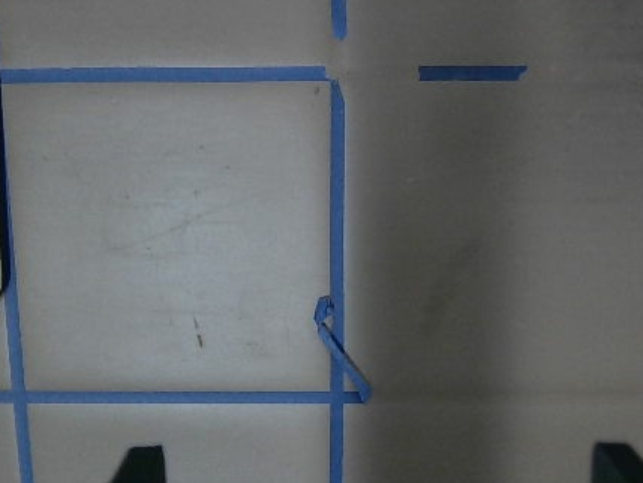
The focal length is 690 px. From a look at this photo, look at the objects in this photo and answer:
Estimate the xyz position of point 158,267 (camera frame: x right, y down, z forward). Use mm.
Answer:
(-119, 19, 507)

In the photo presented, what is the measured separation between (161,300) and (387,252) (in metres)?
0.17

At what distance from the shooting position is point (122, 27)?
468 mm

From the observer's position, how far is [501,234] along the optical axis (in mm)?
495

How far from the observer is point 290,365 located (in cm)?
52.2

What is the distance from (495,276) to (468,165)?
0.275 ft

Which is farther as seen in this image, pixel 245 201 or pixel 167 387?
pixel 167 387

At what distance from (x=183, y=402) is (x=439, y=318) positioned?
20.2 cm

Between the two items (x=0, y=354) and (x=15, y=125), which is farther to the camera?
(x=0, y=354)

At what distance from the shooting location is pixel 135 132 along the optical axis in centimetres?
48.5

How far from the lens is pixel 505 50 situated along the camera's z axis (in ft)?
1.53

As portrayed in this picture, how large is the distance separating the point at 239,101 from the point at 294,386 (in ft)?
0.70

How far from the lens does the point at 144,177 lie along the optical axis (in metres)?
0.49

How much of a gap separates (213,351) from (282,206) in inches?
4.79

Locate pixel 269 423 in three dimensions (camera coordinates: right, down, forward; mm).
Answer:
(-40, 137, 534)

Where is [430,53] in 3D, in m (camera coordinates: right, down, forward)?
(0.075, -0.129, 0.467)

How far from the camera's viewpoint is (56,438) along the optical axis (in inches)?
21.30

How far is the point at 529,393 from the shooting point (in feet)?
1.72

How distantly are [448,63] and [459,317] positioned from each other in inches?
7.19

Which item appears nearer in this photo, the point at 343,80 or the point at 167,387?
the point at 343,80

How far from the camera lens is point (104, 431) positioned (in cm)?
53.9
